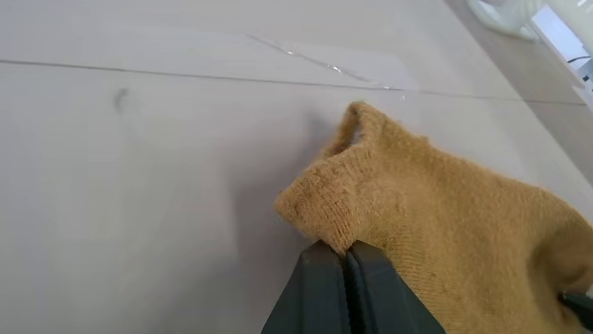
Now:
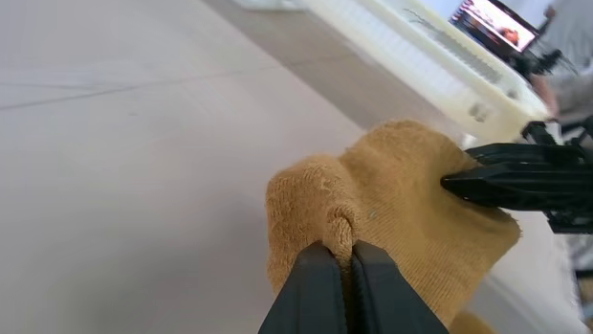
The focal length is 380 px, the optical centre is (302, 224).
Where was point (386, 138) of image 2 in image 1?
moved
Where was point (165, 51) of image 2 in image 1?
[425, 59]
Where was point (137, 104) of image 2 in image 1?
[403, 114]
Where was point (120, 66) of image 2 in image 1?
[387, 65]
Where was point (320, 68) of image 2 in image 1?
[557, 116]
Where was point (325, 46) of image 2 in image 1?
[559, 90]
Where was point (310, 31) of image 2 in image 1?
[545, 69]
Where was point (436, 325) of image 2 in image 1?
on the gripper
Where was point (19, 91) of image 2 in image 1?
[306, 71]
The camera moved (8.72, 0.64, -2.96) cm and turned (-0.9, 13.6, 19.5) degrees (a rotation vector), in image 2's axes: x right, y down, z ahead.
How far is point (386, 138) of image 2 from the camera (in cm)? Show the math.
Match in image 1: it moved, so can't triangulate
Depth by eye ≈ 17.1 cm
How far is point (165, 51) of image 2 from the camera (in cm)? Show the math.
Match in image 1: (425, 59)
Lens distortion: small
With the camera's turn undone = (425, 59) rotated by (0.9, -13.6, -19.5) degrees = (272, 41)
Parallax in x = 272 − 165 = 107 px
Pixels from centre = 272 − 302 = -30 px
Depth = (focal length × move right − pixels from centre × move ahead) ÷ parallax = (380 × 8.72 − (-30) × (-2.96)) ÷ 107 = (3313.6 − 88.8) ÷ 107 = 3224.8 ÷ 107 = 30.1 cm
